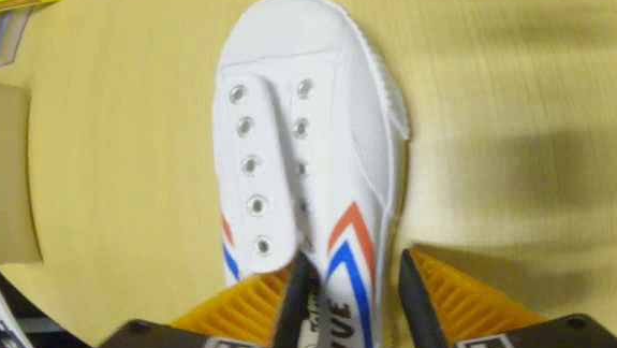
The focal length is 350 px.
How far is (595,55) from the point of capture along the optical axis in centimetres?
12.0

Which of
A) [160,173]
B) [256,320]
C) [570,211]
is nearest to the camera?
[256,320]

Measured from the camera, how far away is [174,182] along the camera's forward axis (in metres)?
0.222

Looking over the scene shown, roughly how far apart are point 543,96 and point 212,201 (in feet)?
0.637

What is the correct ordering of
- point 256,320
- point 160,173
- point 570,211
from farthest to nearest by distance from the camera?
1. point 160,173
2. point 570,211
3. point 256,320

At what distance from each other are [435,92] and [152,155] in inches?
7.60

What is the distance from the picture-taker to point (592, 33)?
0.120 metres

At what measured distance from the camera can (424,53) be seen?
0.159m

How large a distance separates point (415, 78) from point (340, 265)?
10.8 cm

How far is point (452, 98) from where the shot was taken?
15.2 cm

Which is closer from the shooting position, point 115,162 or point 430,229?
point 430,229

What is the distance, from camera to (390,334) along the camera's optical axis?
15.5 cm

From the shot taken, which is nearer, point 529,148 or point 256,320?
point 256,320

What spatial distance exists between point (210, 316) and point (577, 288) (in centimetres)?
15.7

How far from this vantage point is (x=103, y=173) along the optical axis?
25.8 centimetres

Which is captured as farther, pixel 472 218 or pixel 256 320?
pixel 472 218

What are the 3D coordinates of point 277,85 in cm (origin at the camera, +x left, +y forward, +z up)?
(1.5, 15.5, 4.6)

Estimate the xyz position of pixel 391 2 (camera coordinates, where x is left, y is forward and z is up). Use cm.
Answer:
(-4.5, 16.8, 10.9)

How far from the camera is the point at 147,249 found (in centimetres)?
23.0

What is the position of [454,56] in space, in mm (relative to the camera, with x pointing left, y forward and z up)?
(-73, 152, 66)

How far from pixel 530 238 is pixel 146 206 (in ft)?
0.778

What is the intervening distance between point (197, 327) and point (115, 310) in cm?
22.3

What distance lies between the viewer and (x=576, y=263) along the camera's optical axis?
121 millimetres
